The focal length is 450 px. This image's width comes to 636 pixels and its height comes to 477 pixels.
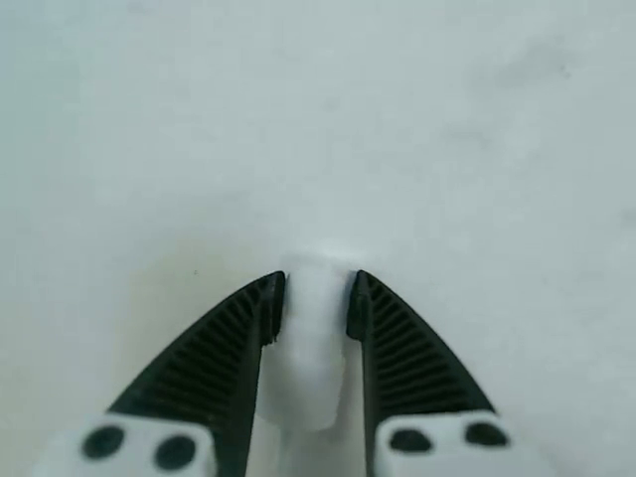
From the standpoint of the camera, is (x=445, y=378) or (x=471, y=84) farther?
(x=471, y=84)

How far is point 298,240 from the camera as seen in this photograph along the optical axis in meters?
0.14

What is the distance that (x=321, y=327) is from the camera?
0.14 metres

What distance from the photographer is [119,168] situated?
5.95 inches

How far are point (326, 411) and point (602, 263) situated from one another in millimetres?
91

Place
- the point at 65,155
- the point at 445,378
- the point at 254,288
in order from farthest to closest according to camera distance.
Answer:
the point at 65,155
the point at 254,288
the point at 445,378

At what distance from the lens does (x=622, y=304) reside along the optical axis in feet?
0.40

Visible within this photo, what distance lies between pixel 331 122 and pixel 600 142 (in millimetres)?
76

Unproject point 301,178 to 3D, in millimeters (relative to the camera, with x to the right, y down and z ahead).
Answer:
(-8, -19, 138)

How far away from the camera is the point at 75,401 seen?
156mm

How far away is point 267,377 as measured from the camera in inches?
5.58

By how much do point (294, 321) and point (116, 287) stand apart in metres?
0.06

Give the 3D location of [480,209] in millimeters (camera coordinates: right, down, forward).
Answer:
(44, -9, 130)

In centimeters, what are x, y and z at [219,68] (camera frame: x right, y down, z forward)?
(-3.4, -5.4, 14.2)

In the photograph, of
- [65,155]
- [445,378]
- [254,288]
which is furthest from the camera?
[65,155]

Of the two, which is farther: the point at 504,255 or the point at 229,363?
the point at 504,255

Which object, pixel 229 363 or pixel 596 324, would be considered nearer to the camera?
pixel 229 363

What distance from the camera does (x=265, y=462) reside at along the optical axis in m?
0.15

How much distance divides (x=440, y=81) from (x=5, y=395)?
0.610 feet

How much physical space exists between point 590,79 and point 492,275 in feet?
0.20

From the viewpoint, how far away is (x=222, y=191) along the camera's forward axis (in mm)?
142

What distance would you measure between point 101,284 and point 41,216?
0.114 ft

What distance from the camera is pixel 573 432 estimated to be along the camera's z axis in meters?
0.12
